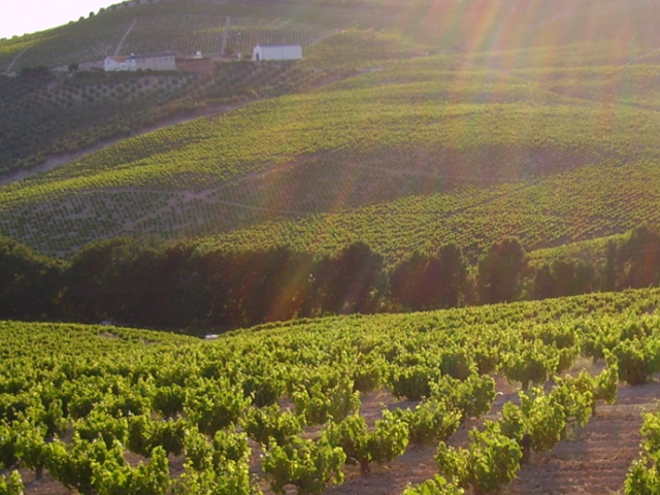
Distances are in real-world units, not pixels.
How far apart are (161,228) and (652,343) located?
5102cm

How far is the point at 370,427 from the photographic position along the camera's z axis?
1904 cm

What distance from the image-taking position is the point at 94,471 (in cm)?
1392

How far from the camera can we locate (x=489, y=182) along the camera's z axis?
73.6 meters

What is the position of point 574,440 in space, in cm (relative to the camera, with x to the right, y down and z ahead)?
(437, 345, 1618)

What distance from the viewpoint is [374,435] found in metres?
15.1

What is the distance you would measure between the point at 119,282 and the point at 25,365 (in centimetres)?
2541

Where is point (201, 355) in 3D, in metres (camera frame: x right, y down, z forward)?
(-4.18, 3.51, 29.17)

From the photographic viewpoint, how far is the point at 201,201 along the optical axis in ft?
238

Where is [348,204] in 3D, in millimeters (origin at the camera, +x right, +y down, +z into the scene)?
(1426, -3396, 71120)

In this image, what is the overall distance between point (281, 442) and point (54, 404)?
5972 millimetres

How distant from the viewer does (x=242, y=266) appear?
55.6 meters

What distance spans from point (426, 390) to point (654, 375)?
566cm

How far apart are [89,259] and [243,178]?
22.4 meters

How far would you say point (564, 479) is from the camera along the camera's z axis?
1420 centimetres

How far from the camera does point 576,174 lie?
72001 millimetres

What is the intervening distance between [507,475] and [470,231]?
49113 millimetres

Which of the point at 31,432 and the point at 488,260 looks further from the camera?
the point at 488,260

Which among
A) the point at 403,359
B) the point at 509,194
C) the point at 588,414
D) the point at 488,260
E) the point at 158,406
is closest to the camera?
the point at 588,414

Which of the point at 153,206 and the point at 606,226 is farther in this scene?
the point at 153,206

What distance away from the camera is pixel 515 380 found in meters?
22.3

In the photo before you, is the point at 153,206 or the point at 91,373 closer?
the point at 91,373

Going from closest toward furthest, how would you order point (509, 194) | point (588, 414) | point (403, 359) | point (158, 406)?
point (588, 414), point (158, 406), point (403, 359), point (509, 194)
